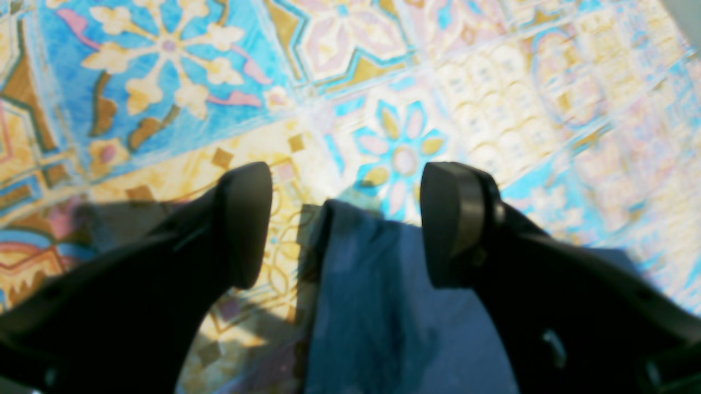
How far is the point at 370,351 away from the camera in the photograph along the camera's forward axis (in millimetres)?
138

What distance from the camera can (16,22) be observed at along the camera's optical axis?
0.106 m

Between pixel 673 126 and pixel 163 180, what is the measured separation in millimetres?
450

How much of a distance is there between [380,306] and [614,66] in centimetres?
31.6

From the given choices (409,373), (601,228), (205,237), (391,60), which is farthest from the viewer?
(601,228)

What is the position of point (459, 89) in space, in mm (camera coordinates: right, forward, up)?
(66, 188, 70)

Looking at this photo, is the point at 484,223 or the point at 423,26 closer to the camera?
the point at 484,223

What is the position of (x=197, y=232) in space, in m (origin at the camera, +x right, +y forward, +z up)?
(-0.039, 0.073, -0.008)

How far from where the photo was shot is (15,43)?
105 mm

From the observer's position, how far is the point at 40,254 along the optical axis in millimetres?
99

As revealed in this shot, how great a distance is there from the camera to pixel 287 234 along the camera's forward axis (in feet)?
0.434

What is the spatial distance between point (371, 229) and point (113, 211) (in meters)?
0.105

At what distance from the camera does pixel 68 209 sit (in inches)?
4.08

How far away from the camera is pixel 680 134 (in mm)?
306

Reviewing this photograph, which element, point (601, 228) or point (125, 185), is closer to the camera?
point (125, 185)

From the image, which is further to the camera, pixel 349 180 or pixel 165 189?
pixel 349 180

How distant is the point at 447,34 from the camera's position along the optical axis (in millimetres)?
192

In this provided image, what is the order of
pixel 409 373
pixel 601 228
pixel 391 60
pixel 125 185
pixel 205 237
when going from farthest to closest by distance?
pixel 601 228
pixel 391 60
pixel 409 373
pixel 125 185
pixel 205 237

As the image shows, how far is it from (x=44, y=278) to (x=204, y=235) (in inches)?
2.87

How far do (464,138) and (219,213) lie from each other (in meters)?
0.154

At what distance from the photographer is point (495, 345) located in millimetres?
159

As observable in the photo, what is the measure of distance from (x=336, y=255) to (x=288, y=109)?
2.86 inches

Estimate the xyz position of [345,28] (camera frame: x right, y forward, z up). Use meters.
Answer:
(-0.005, 0.162, 0.094)
